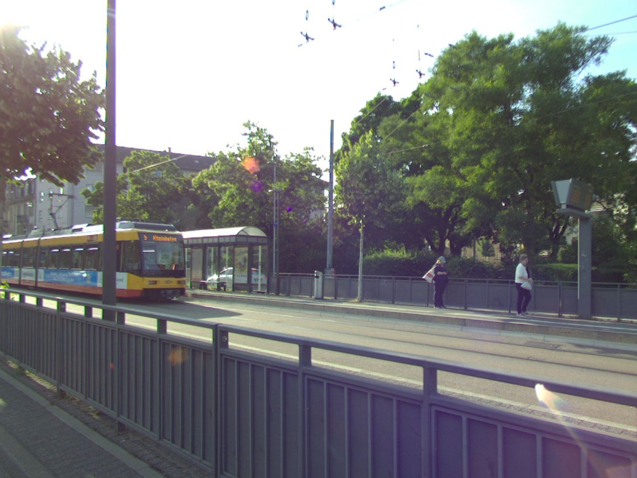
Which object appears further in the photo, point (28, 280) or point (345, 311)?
point (28, 280)

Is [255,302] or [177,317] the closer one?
[177,317]

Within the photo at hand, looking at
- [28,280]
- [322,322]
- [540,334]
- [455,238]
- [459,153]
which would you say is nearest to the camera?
[540,334]

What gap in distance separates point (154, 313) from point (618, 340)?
1316 centimetres

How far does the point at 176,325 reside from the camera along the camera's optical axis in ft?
40.5

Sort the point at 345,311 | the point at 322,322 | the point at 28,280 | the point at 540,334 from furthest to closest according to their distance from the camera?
the point at 28,280 → the point at 345,311 → the point at 322,322 → the point at 540,334

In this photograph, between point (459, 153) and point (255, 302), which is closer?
point (255, 302)

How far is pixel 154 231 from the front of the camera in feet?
63.2

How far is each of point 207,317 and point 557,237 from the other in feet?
106

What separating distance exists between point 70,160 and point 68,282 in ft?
52.3

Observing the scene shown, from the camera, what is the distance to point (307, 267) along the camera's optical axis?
106 ft

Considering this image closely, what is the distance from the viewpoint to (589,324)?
32.4 feet

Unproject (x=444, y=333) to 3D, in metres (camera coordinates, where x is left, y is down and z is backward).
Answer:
(-3.04, 2.21, -10.95)

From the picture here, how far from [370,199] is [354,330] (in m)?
5.94

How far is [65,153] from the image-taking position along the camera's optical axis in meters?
9.21

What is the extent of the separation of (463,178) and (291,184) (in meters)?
16.1

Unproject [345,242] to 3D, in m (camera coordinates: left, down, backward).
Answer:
(-2.08, 0.24, -35.22)

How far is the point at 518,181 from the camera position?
19474mm

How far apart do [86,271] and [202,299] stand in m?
6.08

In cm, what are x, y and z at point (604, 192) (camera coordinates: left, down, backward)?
(-1324, -208, -2065)

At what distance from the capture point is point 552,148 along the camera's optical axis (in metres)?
20.3

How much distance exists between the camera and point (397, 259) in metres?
29.5

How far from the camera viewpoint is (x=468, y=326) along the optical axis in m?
11.1
